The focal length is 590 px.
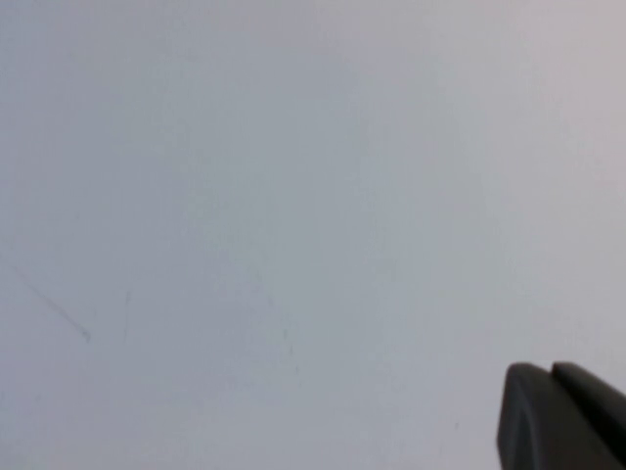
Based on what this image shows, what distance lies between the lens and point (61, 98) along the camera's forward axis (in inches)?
22.62

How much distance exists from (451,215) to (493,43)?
6.73 inches

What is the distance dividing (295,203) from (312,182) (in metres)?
0.027

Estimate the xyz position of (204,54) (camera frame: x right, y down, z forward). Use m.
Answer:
(-0.103, -0.187, 0.577)

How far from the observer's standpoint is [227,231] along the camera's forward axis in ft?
1.968

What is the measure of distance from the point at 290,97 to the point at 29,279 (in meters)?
0.317

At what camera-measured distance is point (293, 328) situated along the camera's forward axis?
2.015ft

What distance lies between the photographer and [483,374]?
0.625 meters

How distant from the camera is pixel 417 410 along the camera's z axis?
628mm

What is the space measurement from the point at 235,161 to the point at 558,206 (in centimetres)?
33.0

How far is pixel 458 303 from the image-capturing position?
61.4 cm

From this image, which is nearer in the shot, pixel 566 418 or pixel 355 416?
pixel 566 418

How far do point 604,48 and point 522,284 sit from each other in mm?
244

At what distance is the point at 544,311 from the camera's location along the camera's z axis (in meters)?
0.618

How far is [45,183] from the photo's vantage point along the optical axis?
583 mm

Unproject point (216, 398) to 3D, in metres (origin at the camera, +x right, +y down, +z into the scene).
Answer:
(-0.098, 0.156, 0.616)

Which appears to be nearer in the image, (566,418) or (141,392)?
(566,418)

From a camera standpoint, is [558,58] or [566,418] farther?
[558,58]

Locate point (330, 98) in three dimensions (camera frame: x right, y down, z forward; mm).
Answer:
(18, -147, 586)

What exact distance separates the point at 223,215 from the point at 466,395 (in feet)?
1.033

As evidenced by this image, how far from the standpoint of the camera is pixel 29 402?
0.614 metres
